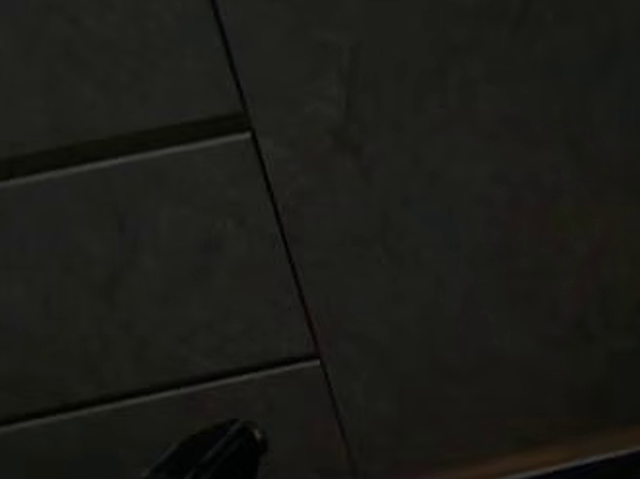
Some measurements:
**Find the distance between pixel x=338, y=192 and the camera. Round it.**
It's about 60 centimeters away.

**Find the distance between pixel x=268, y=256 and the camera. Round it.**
It's about 63 centimeters away.

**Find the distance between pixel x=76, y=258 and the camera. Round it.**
It's about 62 centimeters away.

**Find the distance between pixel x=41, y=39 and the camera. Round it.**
It's about 52 centimeters away.

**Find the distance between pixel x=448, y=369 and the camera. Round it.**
It's about 74 centimeters away.

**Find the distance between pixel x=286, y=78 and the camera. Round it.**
It's about 54 centimeters away.

